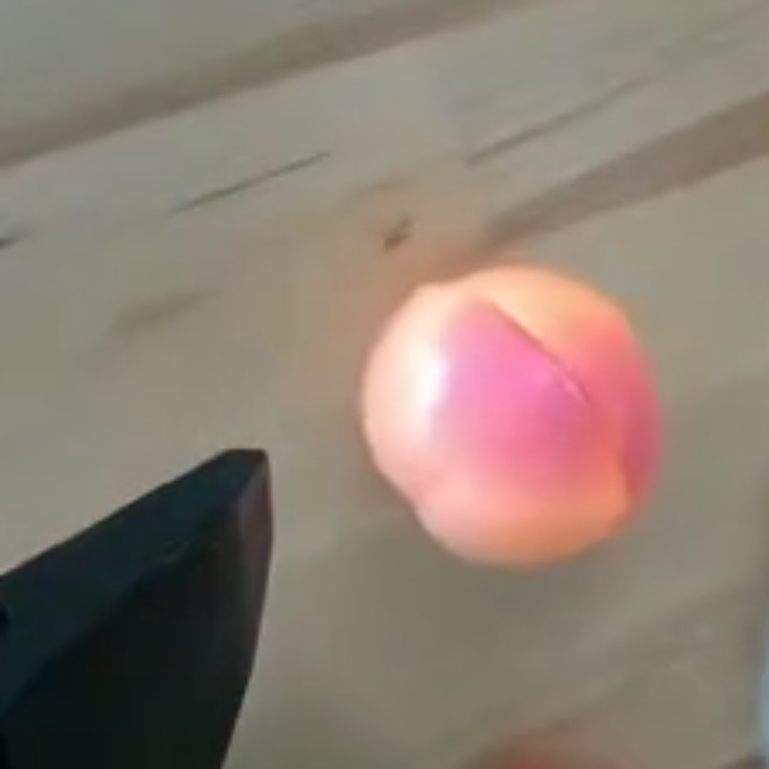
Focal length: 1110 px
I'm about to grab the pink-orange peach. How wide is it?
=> 0.048 m
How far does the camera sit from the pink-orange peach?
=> 0.178 m
